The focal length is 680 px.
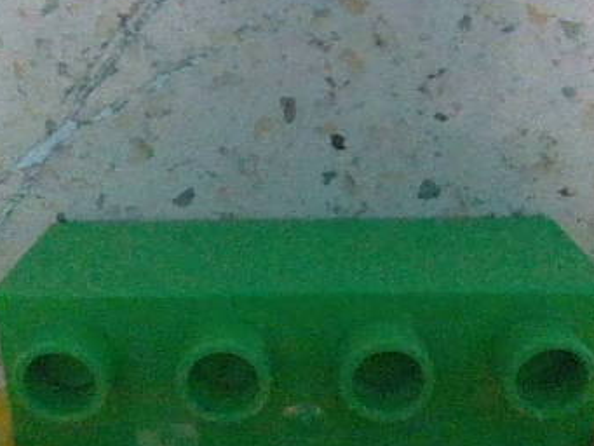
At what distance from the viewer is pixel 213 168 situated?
0.08 meters

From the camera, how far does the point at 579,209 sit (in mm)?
85

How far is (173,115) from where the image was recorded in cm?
8.0

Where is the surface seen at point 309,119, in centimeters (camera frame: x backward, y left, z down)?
(-8.1, -0.1, -1.2)

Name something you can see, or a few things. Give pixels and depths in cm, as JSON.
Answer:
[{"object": "green lego", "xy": [300, 382], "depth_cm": 7.3}]

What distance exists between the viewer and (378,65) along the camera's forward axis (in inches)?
3.08

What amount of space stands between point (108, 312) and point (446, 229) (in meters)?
0.04

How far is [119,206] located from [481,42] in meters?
0.05

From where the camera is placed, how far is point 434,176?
0.274 ft

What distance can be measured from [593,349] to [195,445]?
4.4cm

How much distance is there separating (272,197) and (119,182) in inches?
0.75

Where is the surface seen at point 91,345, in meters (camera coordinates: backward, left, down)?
(-0.068, 0.020, 0.012)

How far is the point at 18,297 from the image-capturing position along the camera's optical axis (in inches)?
2.72

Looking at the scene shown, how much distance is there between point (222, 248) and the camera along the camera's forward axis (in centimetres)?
7.9

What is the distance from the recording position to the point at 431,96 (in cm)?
8.0
